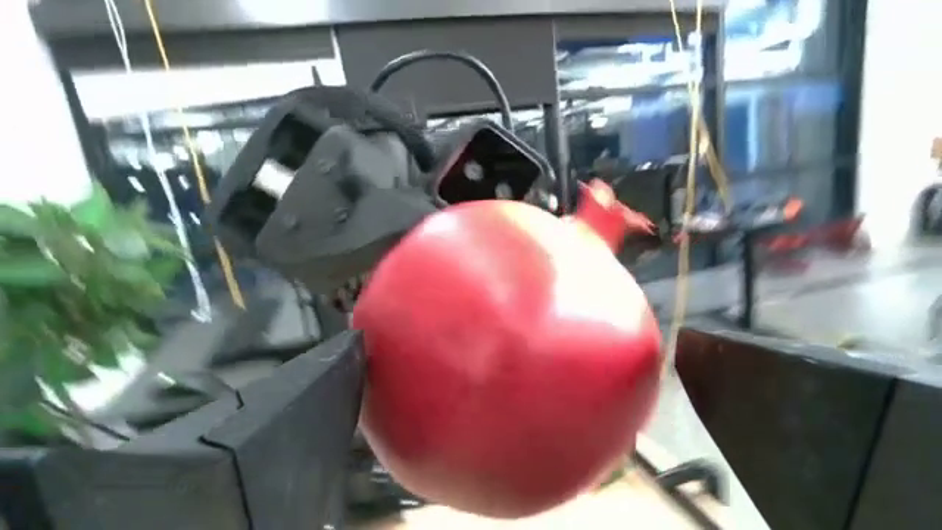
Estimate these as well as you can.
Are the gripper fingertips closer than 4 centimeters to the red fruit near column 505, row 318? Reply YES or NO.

YES.

